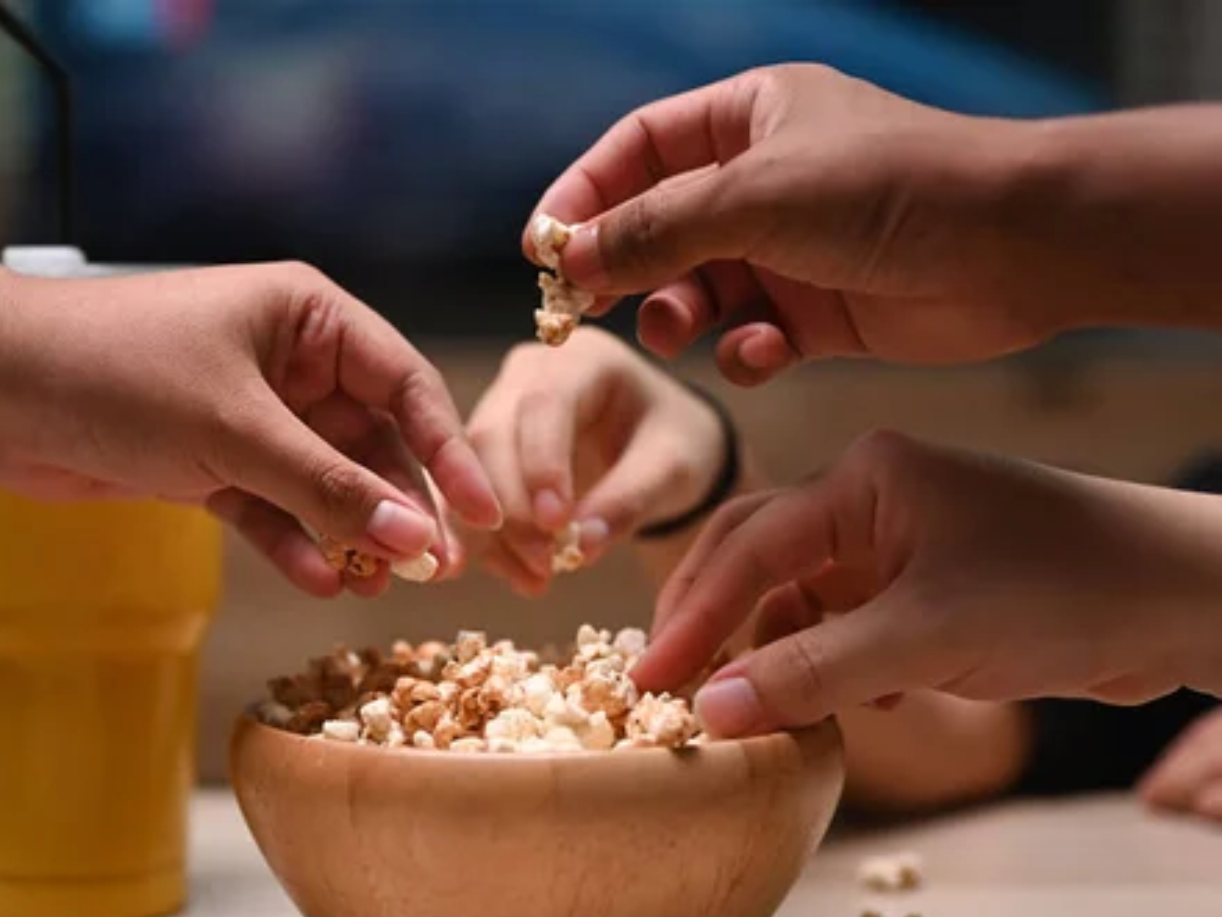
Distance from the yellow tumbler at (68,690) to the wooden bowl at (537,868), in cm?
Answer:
Roughly 26.5cm.
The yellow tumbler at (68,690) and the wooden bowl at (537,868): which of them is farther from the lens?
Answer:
The yellow tumbler is more distant.
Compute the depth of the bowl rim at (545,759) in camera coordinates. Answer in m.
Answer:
It's roughly 0.850m from the lens.
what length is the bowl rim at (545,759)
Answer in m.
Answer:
It's 0.188m long.
